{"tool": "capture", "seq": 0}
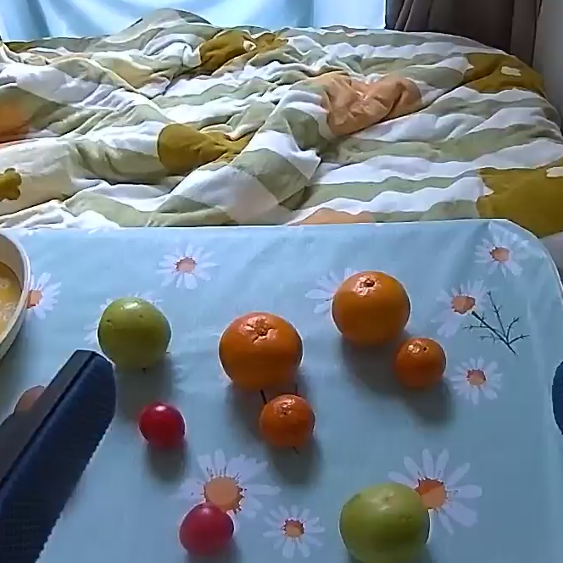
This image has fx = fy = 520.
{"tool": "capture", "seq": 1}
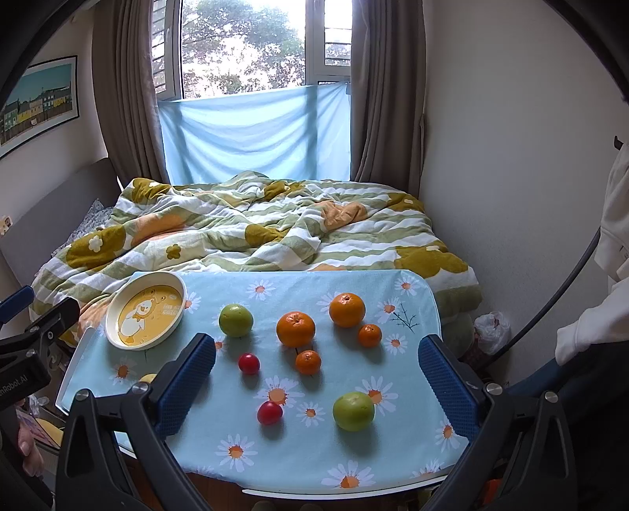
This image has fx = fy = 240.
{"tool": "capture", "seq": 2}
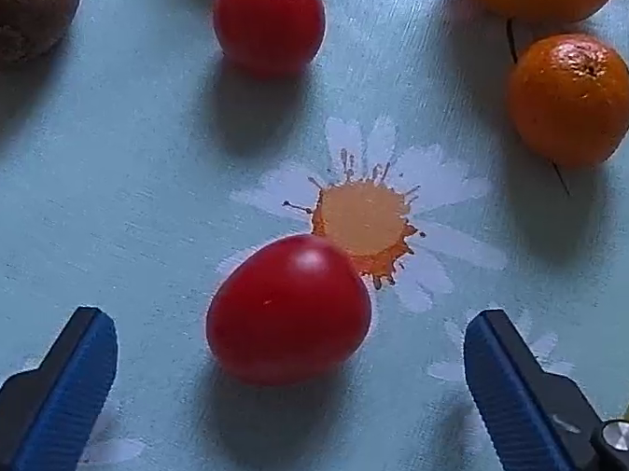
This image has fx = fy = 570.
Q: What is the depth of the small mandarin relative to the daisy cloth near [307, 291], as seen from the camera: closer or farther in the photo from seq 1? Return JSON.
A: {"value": "closer"}
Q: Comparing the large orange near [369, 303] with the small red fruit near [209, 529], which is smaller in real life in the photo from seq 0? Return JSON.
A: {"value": "small red fruit"}
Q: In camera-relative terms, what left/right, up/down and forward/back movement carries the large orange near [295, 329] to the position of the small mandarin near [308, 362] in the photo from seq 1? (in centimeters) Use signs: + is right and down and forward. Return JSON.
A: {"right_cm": 1.9, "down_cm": 4.1, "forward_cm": -2.5}
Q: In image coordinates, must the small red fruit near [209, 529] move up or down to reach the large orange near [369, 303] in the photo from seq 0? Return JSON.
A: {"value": "up"}
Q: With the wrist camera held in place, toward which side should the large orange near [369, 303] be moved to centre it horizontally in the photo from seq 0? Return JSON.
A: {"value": "left"}
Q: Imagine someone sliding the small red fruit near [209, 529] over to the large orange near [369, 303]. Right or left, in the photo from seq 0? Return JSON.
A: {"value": "right"}
